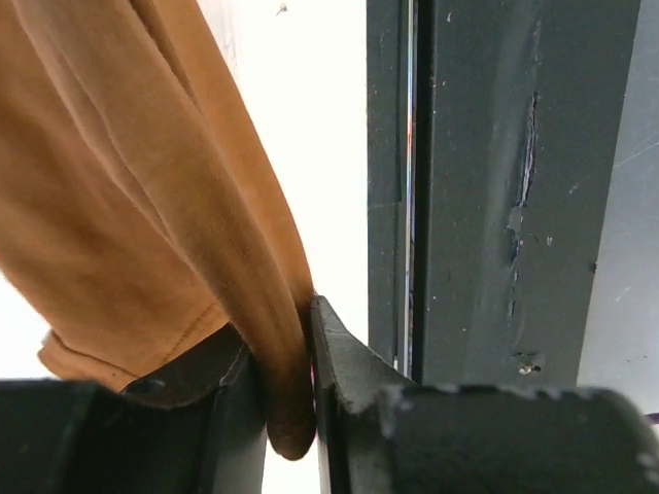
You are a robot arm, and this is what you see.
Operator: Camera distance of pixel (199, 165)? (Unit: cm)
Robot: approximately 9.6 cm
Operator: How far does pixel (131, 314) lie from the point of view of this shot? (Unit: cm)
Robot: approximately 17.7 cm
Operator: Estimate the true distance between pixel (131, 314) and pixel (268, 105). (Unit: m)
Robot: approximately 0.103 m
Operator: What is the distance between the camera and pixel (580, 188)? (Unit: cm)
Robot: approximately 27.3 cm
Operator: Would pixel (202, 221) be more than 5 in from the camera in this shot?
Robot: no
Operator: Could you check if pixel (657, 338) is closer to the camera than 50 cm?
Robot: yes
